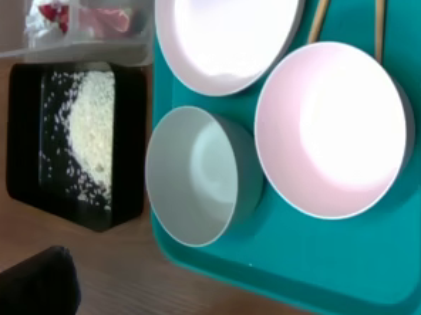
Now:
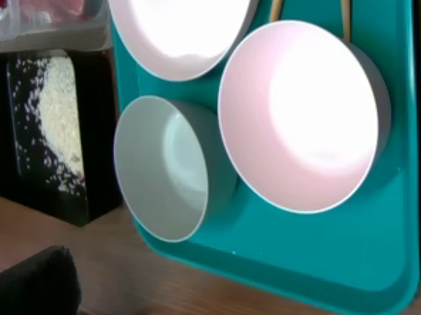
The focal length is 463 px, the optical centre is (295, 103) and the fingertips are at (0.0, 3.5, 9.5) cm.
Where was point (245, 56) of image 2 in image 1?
[285, 71]
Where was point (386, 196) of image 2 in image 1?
[405, 210]
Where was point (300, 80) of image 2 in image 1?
[333, 97]
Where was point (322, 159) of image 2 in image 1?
[348, 172]
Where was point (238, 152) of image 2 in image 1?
[270, 161]
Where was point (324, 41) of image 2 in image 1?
[360, 61]
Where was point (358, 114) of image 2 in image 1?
[386, 129]
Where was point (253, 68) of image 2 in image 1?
[292, 83]
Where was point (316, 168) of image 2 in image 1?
[343, 179]
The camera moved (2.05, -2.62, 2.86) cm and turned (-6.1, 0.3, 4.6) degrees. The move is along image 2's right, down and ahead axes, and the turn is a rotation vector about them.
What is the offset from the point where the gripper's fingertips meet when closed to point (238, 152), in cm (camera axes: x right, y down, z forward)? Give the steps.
In image 1: (270, 161)
Lens distortion: small
Corrected for the turn = (270, 161) rotated by (6.1, -0.3, -4.6) degrees = (271, 113)
Shift in y = 113 − 152 = -39 px
Pixels from centre = 113 − 103 = 10 px
Depth = (focal length × move down − pixels from centre × move ahead) ÷ shift = (463 × (-2.62) − 10 × 2.86) ÷ (-39) = (-1213.06 − 28.6) ÷ (-39) = -1241.66 ÷ (-39) = 31.8 cm
Right of the camera = (x − centre x) × depth ÷ focal length = (238 − 295) × 31.8 ÷ 463 = -3.9 cm
Down from the camera = (y − centre y) × depth ÷ focal length = (152 − 103) × 31.8 ÷ 463 = 3.4 cm
Offset = (right, down, depth) − fingertips = (-3.9, 3.4, 31.8) − (0.0, 3.5, 9.5) = (-3.9, -0.1, 22.3) cm
Between the fingers? no
